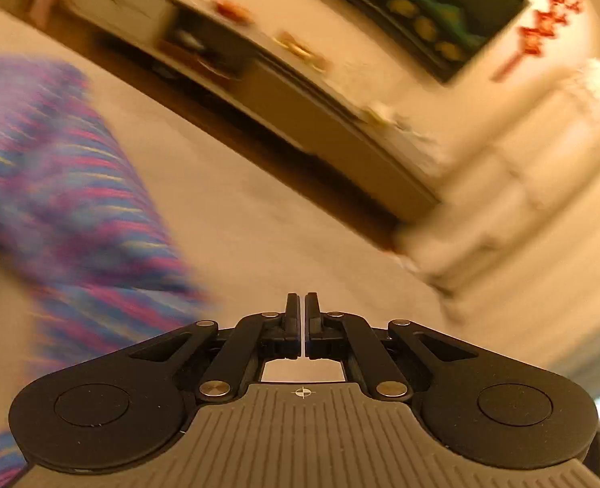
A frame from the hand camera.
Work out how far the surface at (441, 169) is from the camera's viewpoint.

157.5 centimetres

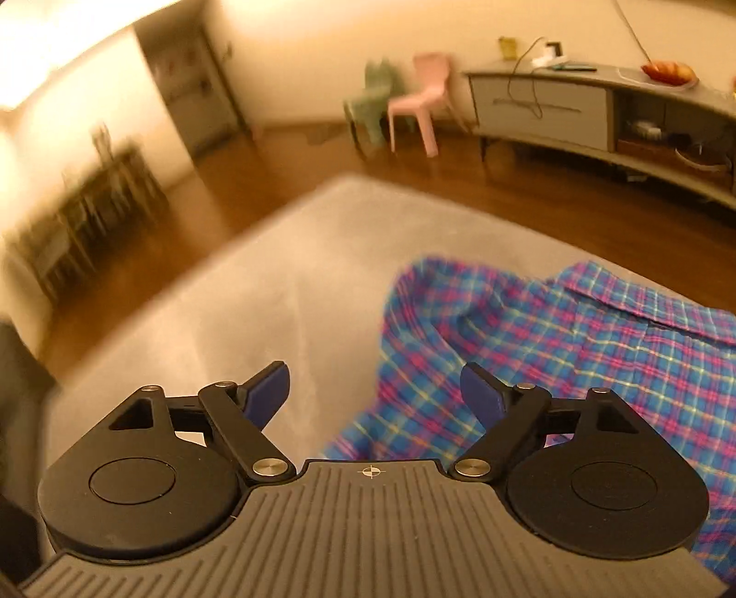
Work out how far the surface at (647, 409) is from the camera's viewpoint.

16.8 centimetres

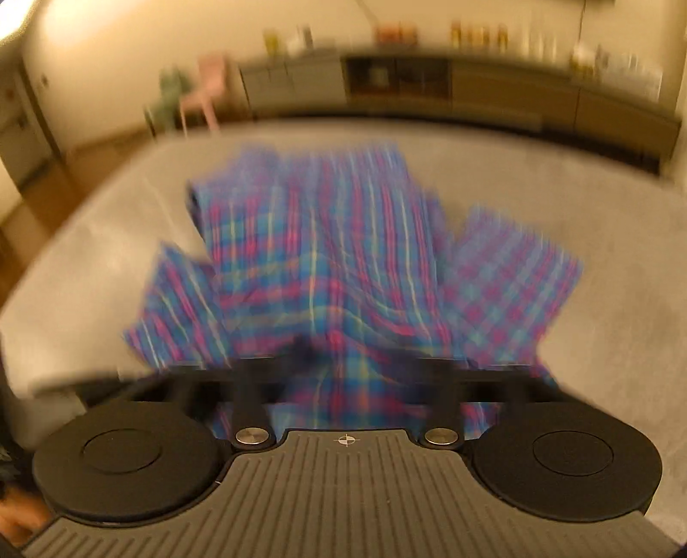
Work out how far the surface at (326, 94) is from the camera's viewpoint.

139.3 centimetres

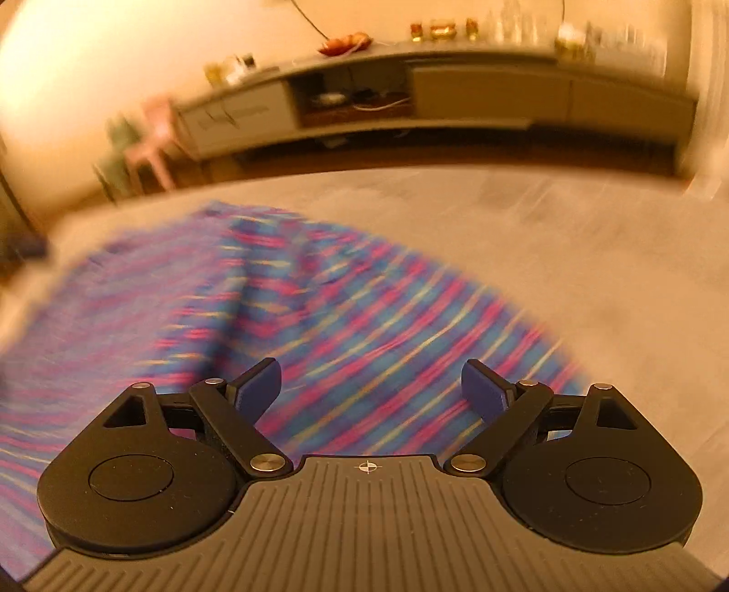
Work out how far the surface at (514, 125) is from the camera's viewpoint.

102.5 centimetres

